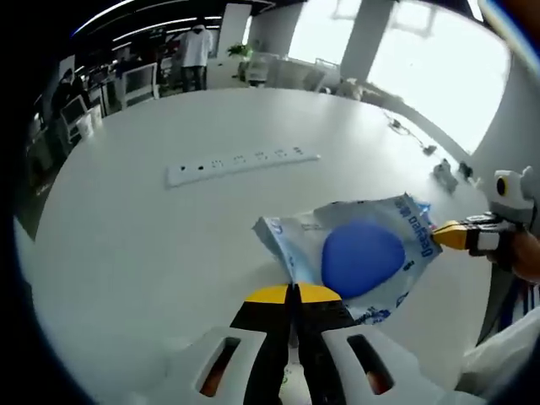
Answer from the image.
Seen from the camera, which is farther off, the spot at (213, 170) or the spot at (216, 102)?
the spot at (216, 102)
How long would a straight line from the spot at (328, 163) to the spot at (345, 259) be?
248 mm
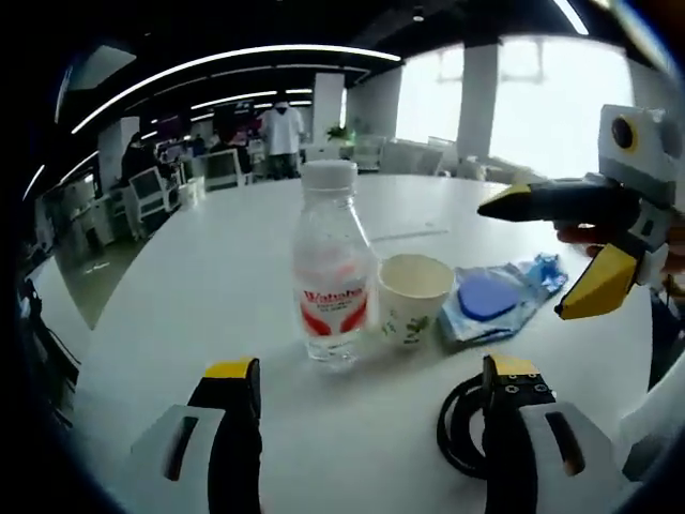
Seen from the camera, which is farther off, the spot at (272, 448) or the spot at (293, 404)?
the spot at (293, 404)
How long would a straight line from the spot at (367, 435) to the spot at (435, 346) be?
119 mm
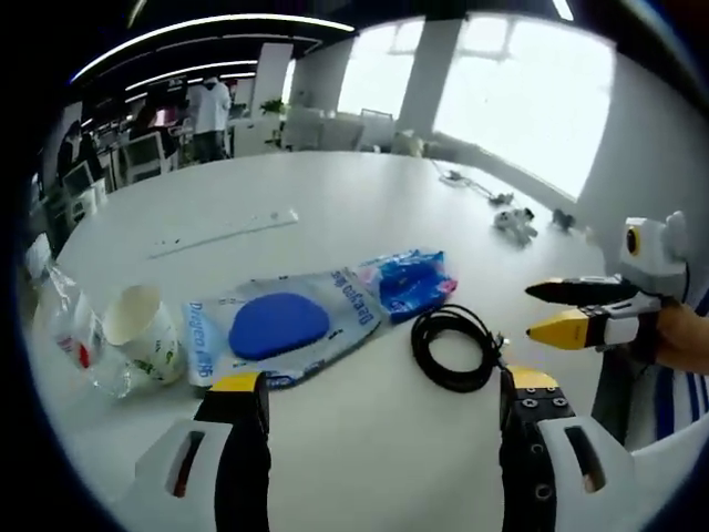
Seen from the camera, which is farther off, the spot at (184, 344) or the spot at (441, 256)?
the spot at (441, 256)
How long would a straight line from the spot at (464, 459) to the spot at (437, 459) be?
29 mm
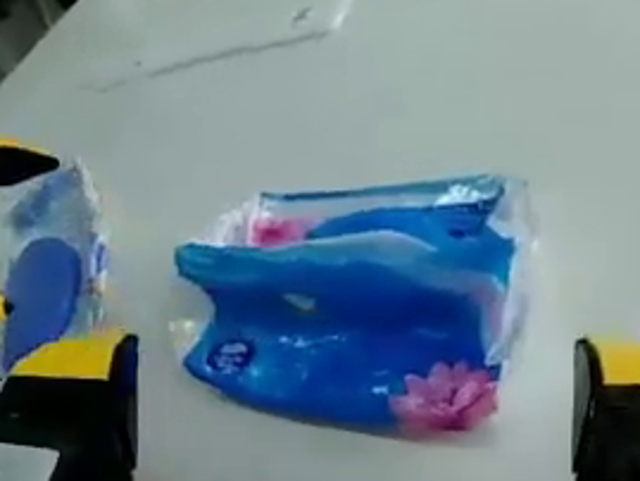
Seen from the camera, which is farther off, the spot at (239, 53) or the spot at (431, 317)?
the spot at (239, 53)
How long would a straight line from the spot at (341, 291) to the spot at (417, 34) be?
198 mm
